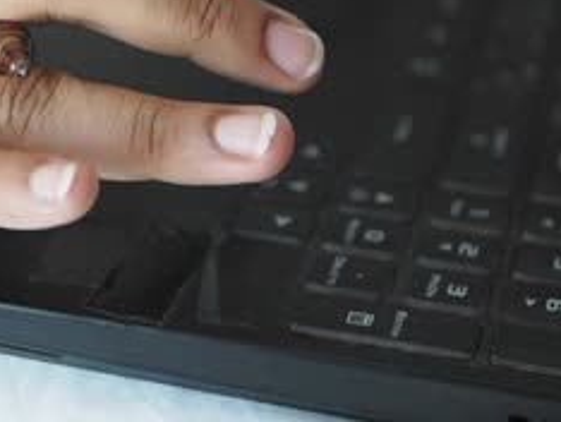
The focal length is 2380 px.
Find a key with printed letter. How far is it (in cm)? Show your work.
Location: (387, 327)
Endpoints: (296, 315), (478, 339)
Apparent size = √((478 - 296)² + (339 - 315)²) = 184 px
True size ≈ 3.0 cm
Depth = focal length × true size / apparent size = 2380 × 3.0 / 184 = 38.8 cm
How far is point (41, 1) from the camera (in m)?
0.42
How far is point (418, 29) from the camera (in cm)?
49.0
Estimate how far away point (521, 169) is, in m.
0.44
